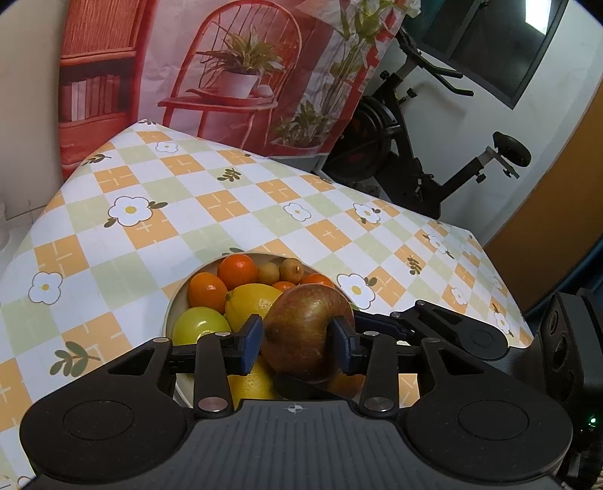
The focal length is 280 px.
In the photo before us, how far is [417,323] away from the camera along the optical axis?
0.611 feet

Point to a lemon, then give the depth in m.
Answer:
[253,305], 0.206 m

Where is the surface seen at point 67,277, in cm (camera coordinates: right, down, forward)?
(-21.8, 2.1, 20.3)

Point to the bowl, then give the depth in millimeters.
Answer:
(170, 305), 210 millimeters

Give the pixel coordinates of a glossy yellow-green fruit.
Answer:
(200, 328)

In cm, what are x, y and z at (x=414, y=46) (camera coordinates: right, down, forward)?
(60.0, -105.5, 104.1)

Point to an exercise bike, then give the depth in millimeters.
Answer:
(402, 164), 1265 millimeters

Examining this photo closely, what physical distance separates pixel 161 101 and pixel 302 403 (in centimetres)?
78.4

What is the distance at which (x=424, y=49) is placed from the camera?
1.25 meters

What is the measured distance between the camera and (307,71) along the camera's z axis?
0.87 meters

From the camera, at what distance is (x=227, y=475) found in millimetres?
38

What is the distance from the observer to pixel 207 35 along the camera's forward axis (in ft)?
1.75

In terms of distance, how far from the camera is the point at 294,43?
2.390 ft

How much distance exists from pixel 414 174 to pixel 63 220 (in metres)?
1.22

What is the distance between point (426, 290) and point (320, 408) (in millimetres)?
404

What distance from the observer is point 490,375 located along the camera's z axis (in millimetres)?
62

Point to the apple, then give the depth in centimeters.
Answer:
(302, 332), 14.7 centimeters

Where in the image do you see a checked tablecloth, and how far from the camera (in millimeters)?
(189, 189), 357 millimeters

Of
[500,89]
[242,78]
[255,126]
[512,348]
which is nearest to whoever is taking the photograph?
[512,348]

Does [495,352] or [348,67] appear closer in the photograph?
[495,352]

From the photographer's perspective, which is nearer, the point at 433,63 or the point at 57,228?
the point at 57,228

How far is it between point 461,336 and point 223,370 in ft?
0.54

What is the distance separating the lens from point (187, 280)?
23.2 centimetres
